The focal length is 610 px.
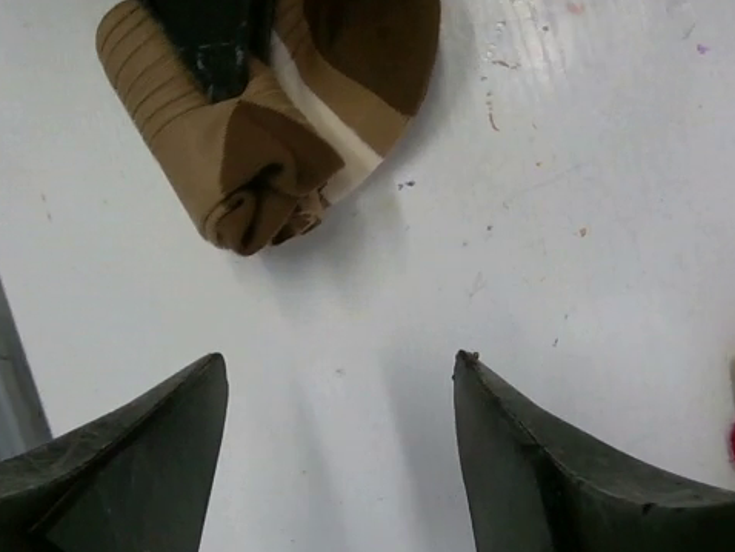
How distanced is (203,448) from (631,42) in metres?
0.180

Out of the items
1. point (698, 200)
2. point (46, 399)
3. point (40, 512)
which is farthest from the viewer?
point (46, 399)

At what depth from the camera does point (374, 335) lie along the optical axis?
228mm

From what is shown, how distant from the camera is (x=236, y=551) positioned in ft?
0.828

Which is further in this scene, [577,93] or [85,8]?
[85,8]

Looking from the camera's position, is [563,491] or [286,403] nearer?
[563,491]

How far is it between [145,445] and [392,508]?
162mm

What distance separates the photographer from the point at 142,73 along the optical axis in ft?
0.623

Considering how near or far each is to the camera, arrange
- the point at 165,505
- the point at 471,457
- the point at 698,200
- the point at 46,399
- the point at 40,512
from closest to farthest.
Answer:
the point at 40,512, the point at 165,505, the point at 471,457, the point at 698,200, the point at 46,399

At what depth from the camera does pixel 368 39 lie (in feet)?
0.659

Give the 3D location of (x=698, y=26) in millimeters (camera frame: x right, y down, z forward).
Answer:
(105, -79, 194)

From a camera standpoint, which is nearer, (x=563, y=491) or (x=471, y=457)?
(x=563, y=491)

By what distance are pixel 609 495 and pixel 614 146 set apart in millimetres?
164

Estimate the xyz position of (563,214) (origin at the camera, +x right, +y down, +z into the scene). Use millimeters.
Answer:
(67, -21, 209)

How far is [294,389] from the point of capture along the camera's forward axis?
9.35 inches

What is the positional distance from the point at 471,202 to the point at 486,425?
11.9 centimetres

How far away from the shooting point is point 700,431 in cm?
20.9

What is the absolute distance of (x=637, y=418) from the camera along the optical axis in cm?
21.3

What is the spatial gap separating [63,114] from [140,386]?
115 millimetres

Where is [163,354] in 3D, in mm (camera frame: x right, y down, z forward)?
(-84, 32, 247)

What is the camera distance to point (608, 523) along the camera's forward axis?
0.056m

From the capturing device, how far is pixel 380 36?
7.83 inches

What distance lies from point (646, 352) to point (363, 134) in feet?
0.406
